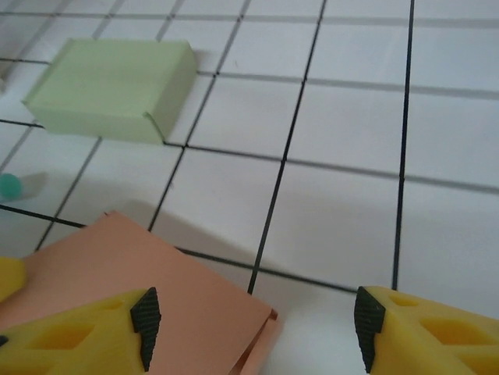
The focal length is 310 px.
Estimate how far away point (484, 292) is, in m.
0.206
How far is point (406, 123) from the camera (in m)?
0.278
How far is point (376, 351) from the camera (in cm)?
7.9
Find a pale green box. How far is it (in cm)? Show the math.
Position in the image: (115, 89)
Edges: (39, 80), (187, 93)
Size in pixels = sqrt((187 - 39)**2 + (93 - 80)**2) = 149 px
Real size ~ 15.8 cm
Depth = focal length * real size / size in pixels = 310 * 15.8 / 149 = 32.9 cm
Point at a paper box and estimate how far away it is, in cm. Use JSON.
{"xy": [217, 331], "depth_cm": 18.2}
